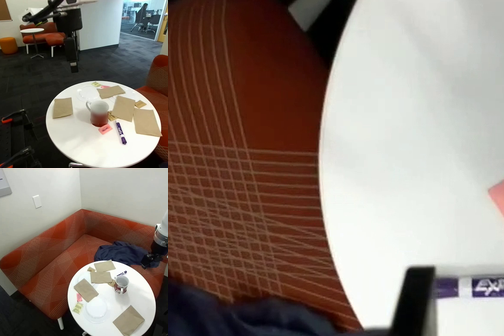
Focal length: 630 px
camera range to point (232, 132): 80.3 centimetres
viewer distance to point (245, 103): 79.5 centimetres
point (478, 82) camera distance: 45.3 centimetres
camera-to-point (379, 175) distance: 49.4 centimetres
